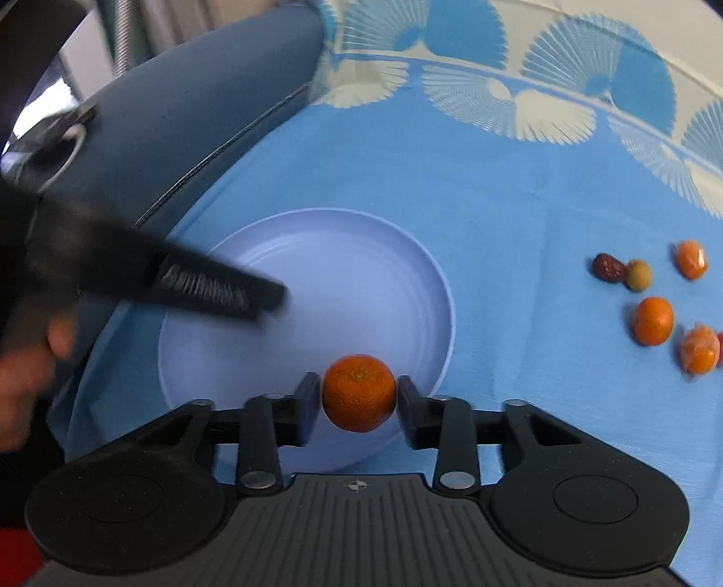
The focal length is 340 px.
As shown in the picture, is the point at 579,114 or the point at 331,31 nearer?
the point at 579,114

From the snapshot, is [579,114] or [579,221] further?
[579,114]

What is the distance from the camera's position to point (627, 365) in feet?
0.613

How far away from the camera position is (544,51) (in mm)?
344

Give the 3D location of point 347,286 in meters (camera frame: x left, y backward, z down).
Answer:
(0.009, -0.245, -0.013)

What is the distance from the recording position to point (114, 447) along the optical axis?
57 millimetres

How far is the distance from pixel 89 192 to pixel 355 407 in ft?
0.902

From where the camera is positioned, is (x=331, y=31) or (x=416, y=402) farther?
(x=331, y=31)

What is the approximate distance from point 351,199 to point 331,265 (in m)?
0.093

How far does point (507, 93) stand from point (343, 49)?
0.274 metres

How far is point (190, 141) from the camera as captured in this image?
293 mm

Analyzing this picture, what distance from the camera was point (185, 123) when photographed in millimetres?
279

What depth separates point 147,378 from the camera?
0.219 m

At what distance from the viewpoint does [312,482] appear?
57 mm

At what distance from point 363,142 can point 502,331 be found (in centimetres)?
27.9

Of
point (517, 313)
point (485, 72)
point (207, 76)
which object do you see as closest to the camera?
point (517, 313)

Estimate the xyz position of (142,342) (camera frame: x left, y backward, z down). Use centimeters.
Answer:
(17.8, -23.5, 3.2)

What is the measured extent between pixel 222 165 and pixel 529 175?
1.119 feet

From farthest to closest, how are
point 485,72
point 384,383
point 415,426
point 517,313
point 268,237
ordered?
1. point 485,72
2. point 268,237
3. point 517,313
4. point 384,383
5. point 415,426

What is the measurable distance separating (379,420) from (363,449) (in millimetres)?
58

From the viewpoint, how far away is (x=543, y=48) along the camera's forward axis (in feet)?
1.124

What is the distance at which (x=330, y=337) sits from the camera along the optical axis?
225mm

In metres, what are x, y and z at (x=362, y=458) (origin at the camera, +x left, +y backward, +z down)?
(-0.001, -0.163, 0.081)
